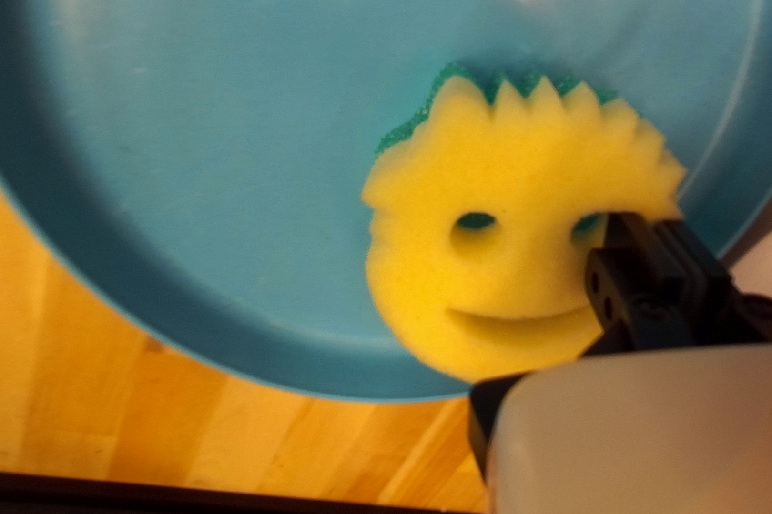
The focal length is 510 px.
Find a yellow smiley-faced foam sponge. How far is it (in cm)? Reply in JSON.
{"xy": [508, 163], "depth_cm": 13.6}
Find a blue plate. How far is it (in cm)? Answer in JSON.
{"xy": [190, 114], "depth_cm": 15.2}
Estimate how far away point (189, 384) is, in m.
0.220
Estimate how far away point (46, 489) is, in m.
0.233
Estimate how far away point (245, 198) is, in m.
0.171
